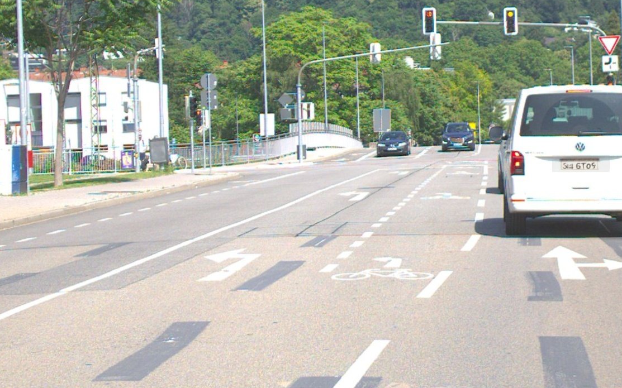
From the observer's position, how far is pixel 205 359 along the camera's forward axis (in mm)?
12120

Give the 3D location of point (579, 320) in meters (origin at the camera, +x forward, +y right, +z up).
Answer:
(14.17, 1.98, -0.93)

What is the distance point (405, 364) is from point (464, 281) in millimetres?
5884

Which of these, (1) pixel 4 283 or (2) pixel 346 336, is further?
(1) pixel 4 283

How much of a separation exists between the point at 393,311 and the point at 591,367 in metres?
3.54

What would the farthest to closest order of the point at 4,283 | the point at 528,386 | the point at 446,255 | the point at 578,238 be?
the point at 578,238 > the point at 446,255 > the point at 4,283 > the point at 528,386

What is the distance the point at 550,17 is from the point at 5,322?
198 ft

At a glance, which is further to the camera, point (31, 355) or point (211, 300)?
point (211, 300)

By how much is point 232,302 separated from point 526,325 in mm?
2976

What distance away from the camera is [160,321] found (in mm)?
14492

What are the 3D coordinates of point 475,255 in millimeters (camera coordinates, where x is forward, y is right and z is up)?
(20768, 1777, -658)

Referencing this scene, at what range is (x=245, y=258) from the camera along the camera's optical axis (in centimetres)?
2075

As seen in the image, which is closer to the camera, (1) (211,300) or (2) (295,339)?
(2) (295,339)

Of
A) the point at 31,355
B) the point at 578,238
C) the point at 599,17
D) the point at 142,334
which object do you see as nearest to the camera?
the point at 31,355

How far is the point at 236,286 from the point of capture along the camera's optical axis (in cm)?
1724

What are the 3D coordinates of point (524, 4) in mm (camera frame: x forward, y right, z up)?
(73685, 8229, 7255)

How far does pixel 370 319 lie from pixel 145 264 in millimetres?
6565

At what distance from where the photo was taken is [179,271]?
19361 mm

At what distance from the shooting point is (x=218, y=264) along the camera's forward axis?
1997 cm

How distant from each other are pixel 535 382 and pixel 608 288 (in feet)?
19.7

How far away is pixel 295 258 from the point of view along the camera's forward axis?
2050cm

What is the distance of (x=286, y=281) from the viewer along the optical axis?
58.5 ft

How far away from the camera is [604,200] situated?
78.6 feet
